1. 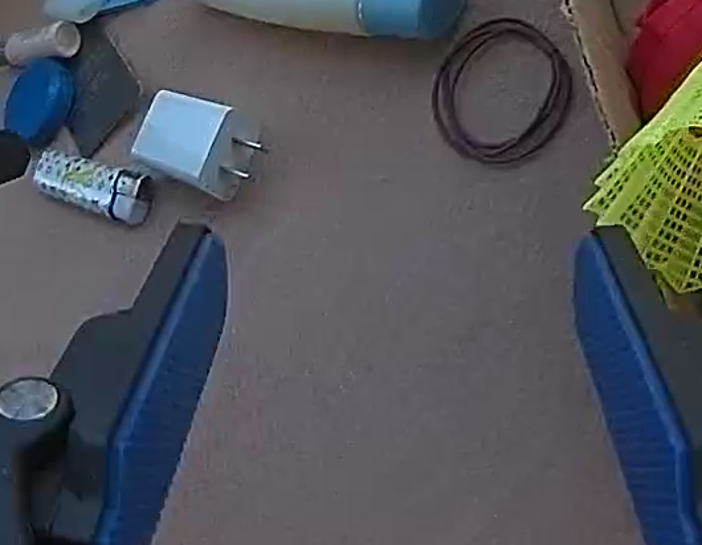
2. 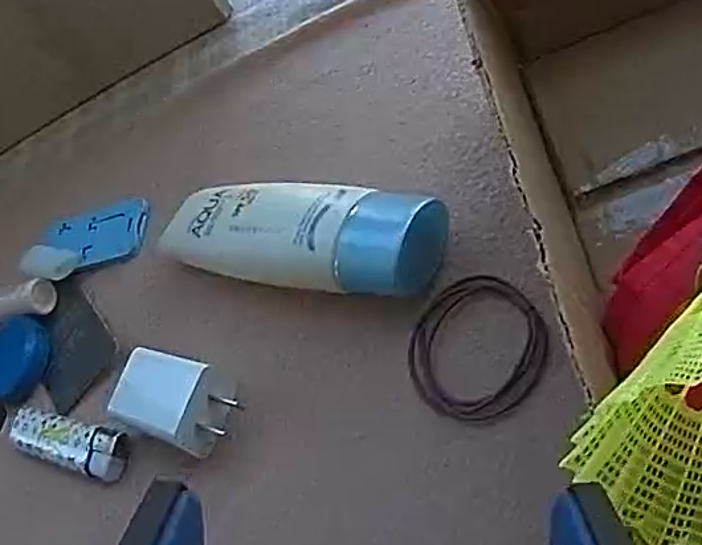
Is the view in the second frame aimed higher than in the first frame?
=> yes
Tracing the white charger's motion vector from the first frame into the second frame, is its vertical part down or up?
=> down
